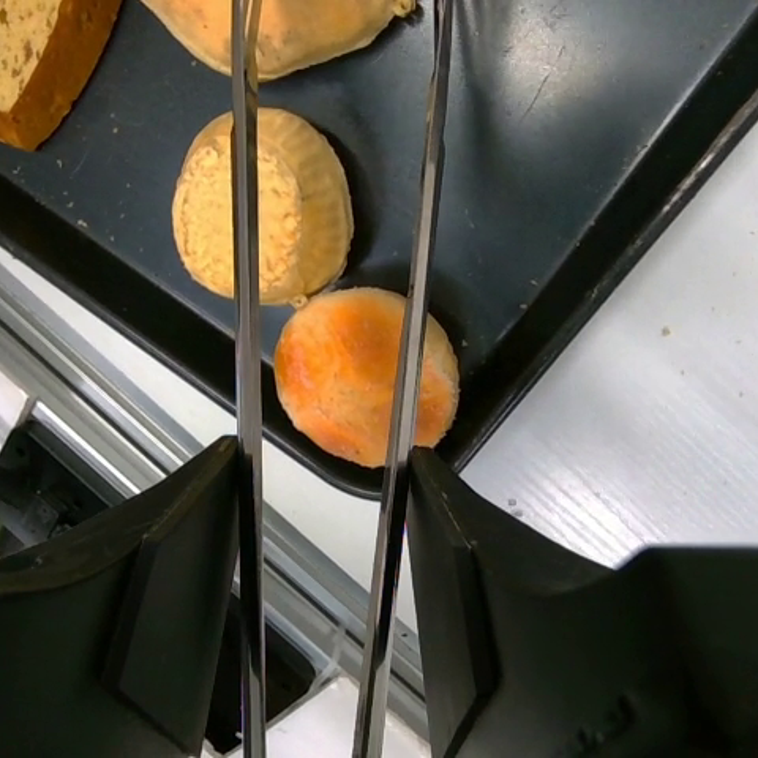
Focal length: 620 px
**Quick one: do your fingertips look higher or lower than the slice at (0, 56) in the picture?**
lower

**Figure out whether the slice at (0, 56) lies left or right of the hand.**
left

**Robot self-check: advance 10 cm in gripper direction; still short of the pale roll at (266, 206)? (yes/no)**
no

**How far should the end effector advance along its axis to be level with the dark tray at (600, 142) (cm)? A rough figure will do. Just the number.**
10

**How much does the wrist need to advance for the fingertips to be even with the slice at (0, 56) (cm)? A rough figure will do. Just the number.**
15

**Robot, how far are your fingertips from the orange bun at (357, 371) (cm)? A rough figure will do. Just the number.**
6

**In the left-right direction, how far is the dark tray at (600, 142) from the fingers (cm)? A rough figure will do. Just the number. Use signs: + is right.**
8

